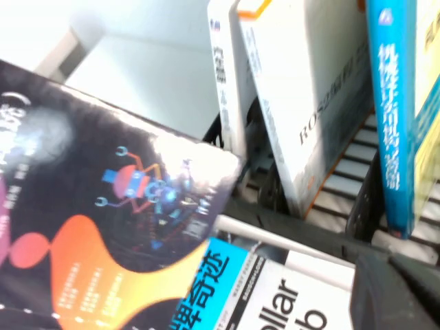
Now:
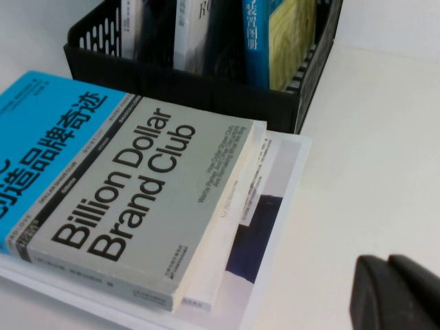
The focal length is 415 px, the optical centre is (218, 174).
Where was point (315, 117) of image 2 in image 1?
out of view
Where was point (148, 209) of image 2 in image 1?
out of view
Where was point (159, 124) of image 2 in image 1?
[286, 306]
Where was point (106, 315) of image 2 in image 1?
out of view
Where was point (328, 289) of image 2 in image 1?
out of view
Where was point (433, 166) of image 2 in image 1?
out of view
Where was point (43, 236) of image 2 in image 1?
out of view
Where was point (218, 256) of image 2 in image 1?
out of view
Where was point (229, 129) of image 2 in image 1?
hidden
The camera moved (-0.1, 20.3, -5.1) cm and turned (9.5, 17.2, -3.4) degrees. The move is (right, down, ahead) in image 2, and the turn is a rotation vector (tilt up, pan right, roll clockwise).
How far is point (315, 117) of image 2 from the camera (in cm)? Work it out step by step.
In image 1: out of view, so can't triangulate
Depth by eye: about 49.6 cm
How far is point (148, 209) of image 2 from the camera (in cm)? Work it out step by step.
In image 1: out of view, so can't triangulate
Depth by eye: about 30.2 cm
